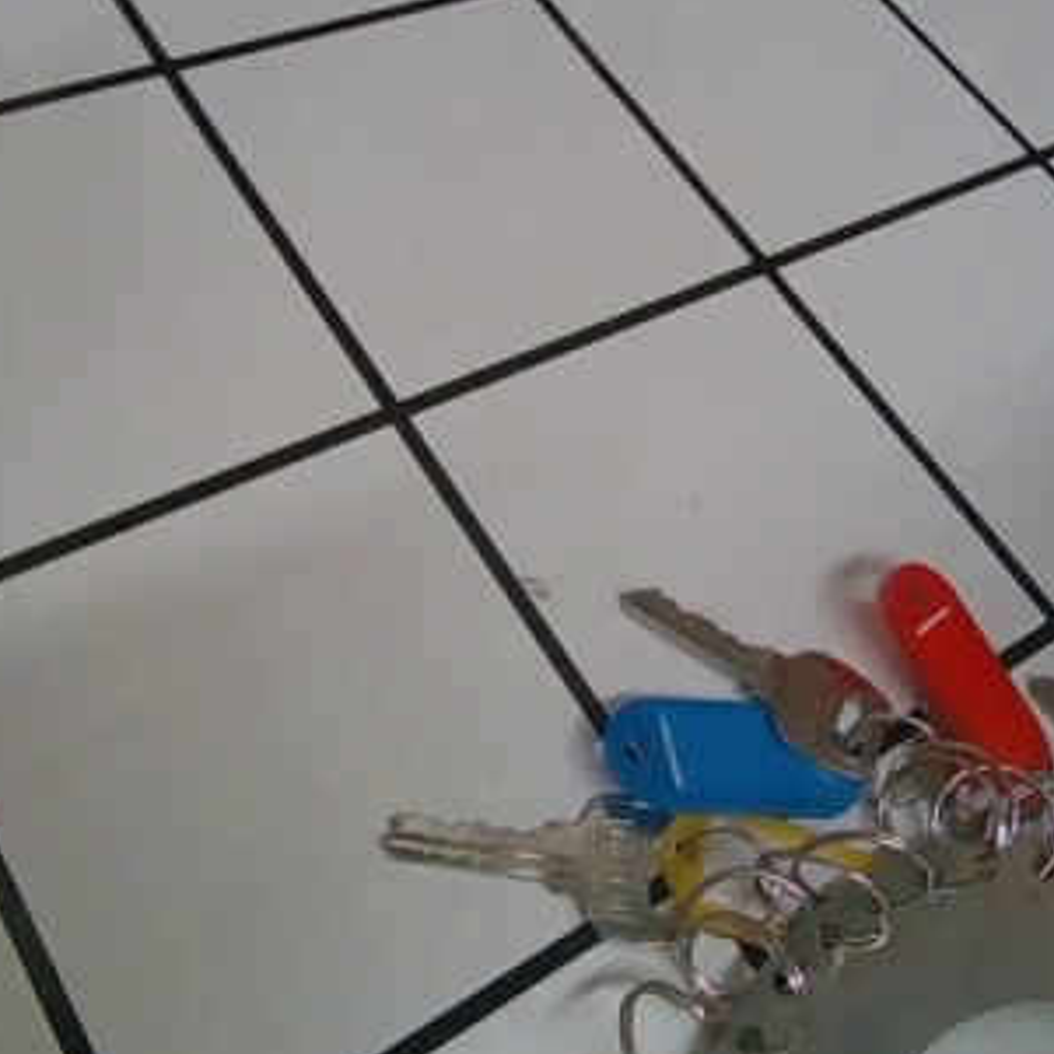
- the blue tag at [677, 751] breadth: 2.0 cm
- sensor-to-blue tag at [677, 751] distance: 23.7 cm
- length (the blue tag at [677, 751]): 3.8 cm
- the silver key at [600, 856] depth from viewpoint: 23.0 cm
